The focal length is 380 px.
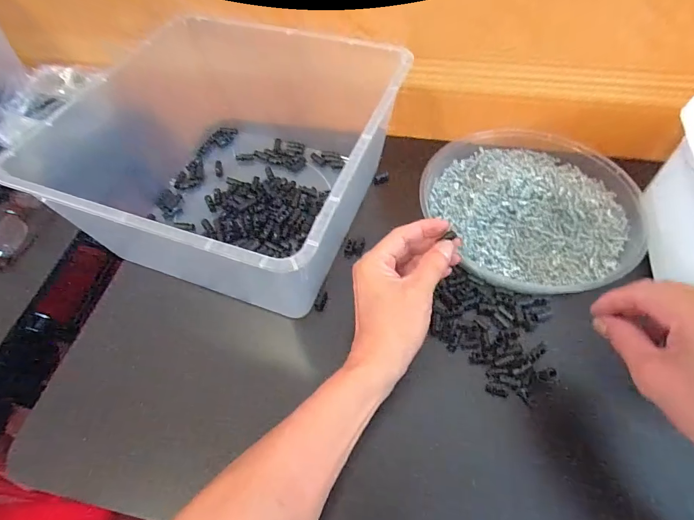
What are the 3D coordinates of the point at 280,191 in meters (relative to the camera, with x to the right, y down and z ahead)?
(-0.083, -0.085, 0.472)

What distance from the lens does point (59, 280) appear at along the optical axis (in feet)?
1.432

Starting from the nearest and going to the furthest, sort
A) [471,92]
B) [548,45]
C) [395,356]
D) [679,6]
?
[395,356] < [679,6] < [548,45] < [471,92]

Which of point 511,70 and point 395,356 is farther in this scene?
point 511,70

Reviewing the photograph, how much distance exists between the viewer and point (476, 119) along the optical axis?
0.529m

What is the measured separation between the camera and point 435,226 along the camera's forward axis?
0.332 meters

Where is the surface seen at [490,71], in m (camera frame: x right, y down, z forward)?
(0.178, -0.234, 0.487)

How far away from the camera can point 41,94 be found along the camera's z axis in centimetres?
52.8

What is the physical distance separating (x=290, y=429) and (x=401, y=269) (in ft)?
0.543

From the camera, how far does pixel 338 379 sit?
0.289 m

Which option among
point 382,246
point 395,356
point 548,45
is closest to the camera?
point 395,356

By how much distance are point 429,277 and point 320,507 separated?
194 mm

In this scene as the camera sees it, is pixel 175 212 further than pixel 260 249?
Yes

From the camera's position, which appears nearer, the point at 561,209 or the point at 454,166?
the point at 561,209

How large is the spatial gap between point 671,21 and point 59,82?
0.740 metres

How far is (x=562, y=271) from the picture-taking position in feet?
1.309

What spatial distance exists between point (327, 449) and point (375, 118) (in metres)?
0.277

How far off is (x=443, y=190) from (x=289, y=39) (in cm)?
25.7

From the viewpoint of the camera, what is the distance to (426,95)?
1.670ft

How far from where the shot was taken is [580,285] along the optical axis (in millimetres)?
386

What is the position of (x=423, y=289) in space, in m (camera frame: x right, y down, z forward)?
(0.062, 0.024, 0.308)

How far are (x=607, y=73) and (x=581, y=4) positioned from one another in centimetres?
8.8

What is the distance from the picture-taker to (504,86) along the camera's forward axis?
497 mm
